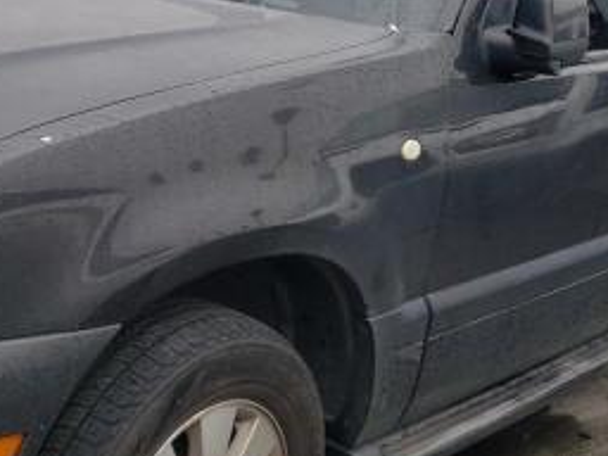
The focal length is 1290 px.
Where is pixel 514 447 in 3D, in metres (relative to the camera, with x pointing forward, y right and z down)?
(4.10, 0.64, 0.68)

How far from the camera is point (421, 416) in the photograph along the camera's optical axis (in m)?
3.04

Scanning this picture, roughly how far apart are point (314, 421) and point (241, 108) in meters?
0.67

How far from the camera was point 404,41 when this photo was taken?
2.75 m

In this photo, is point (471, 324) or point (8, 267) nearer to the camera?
point (8, 267)

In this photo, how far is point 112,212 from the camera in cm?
205

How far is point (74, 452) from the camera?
6.83 ft

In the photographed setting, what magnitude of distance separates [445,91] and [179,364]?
0.93 m

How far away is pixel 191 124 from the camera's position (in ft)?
7.24

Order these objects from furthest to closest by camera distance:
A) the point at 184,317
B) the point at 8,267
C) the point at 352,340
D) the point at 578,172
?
1. the point at 578,172
2. the point at 352,340
3. the point at 184,317
4. the point at 8,267

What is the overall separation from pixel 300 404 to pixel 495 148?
79cm

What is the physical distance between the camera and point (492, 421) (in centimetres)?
321

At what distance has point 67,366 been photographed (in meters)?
2.02

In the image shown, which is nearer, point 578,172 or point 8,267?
point 8,267

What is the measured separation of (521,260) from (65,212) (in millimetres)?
1482

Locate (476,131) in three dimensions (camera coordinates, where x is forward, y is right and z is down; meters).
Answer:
(2.88, 0.37, -0.21)

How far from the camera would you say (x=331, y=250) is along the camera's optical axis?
8.20 ft

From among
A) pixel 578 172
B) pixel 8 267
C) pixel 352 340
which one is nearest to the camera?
pixel 8 267

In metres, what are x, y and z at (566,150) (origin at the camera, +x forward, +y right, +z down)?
(3.22, 0.63, -0.19)

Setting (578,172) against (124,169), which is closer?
(124,169)

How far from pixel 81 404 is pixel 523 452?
2250 millimetres

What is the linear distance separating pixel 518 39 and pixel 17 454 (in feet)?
4.89

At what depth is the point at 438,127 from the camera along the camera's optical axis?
276 centimetres
